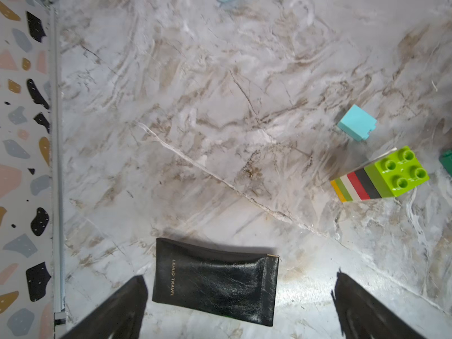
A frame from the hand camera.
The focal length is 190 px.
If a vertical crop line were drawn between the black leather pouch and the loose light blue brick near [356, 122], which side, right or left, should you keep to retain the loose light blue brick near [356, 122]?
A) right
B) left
A)
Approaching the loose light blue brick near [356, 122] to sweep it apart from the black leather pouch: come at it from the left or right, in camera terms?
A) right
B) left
B)
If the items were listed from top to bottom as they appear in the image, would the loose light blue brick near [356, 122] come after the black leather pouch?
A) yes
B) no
B)
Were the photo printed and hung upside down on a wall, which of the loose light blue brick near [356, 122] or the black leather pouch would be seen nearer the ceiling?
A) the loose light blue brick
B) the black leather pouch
B)
